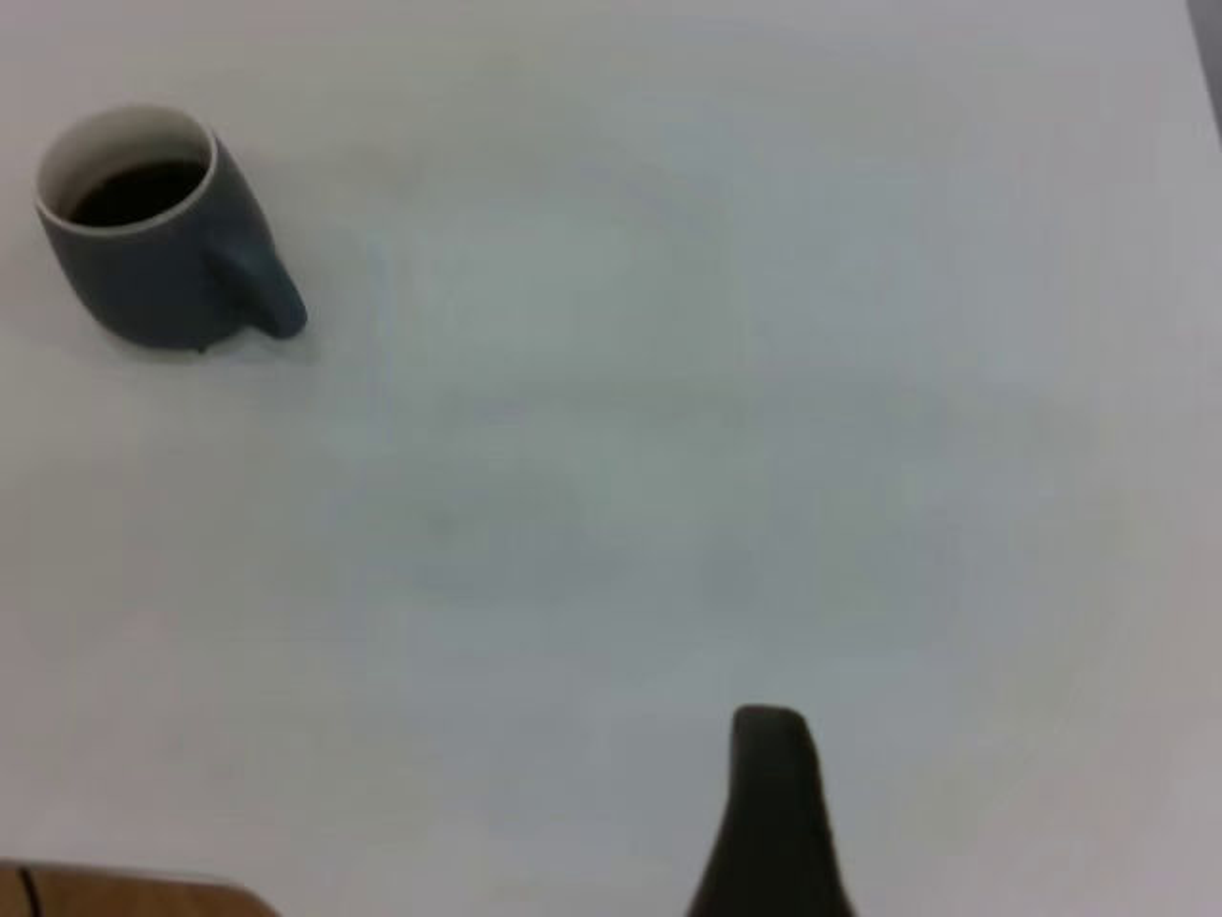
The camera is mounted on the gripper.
cup (x, y) = (163, 251)
